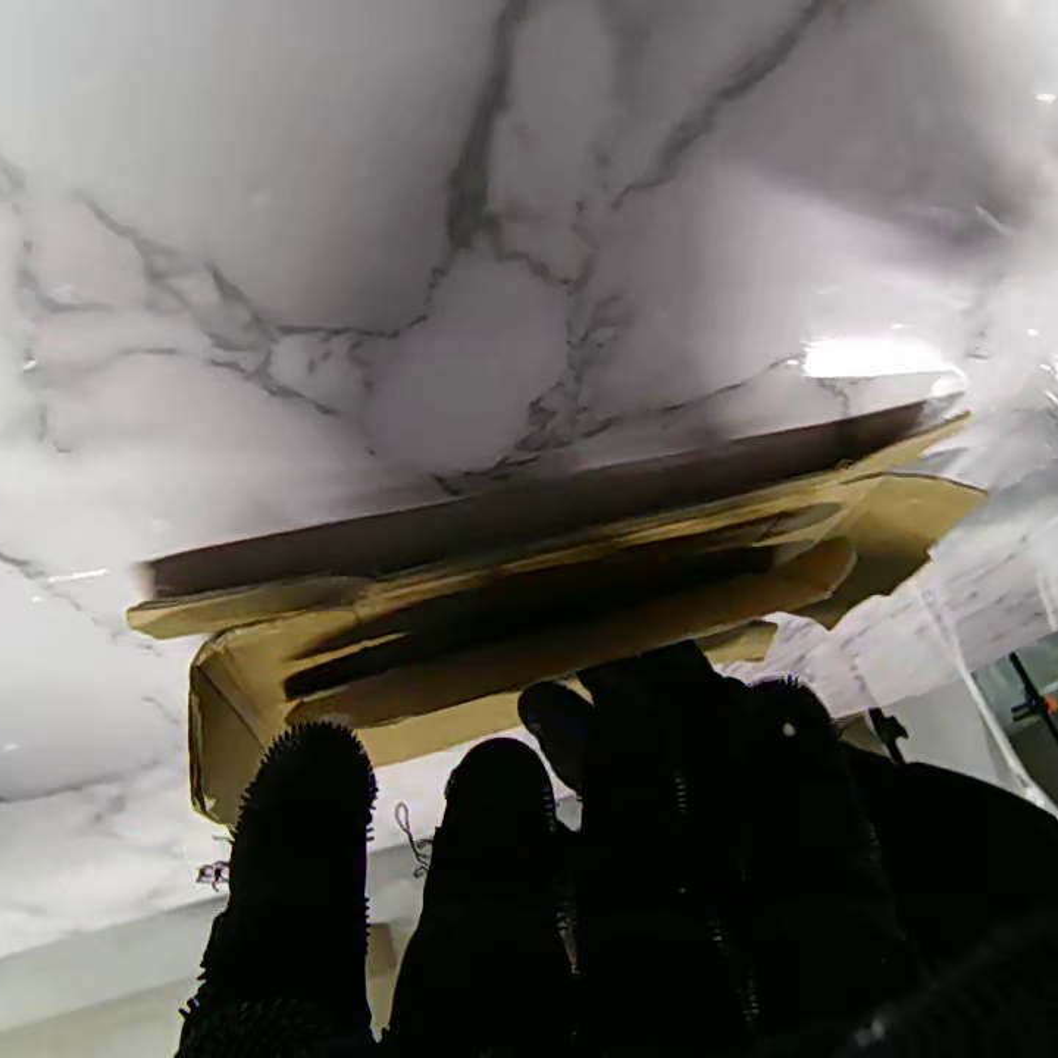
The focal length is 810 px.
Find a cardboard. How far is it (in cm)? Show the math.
Location: (387, 619)
Edges: (189, 694), (897, 470)
Span in the image = √((897 − 189)² + (694 − 470)²) = 743 px
Physical span ≈ 18.3 cm
Distance from the camera = focal length × physical span ÷ span in the image = 810 × 18.3 ÷ 743 = 20.0 cm
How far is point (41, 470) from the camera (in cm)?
10.9
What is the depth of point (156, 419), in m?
0.109
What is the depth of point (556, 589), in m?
0.203
